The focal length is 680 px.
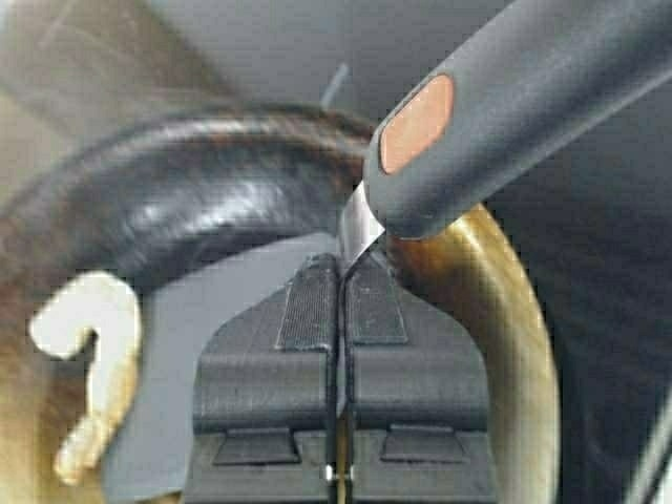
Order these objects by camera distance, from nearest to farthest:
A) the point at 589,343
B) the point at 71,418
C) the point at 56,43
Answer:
the point at 589,343
the point at 71,418
the point at 56,43

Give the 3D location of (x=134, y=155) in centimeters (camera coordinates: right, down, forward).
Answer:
(-7.3, -2.5, 21.3)

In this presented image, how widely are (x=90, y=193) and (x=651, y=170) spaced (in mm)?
168

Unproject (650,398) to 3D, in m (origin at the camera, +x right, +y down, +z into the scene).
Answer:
(0.065, 0.037, 0.153)

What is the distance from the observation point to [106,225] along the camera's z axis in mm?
216

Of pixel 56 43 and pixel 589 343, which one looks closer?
pixel 589 343

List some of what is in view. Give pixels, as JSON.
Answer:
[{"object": "shrimp", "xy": [112, 368]}, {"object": "spatula", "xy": [525, 105]}]

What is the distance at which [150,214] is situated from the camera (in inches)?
8.43

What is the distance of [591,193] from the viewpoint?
0.180 metres

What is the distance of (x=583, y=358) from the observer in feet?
0.528

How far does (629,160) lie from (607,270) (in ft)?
0.101

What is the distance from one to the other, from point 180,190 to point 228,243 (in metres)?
0.022

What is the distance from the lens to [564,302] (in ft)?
0.553

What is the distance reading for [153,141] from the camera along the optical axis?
0.212 meters

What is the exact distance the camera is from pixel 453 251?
0.508 ft

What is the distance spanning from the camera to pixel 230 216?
8.55 inches

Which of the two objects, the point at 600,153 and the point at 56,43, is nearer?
the point at 600,153
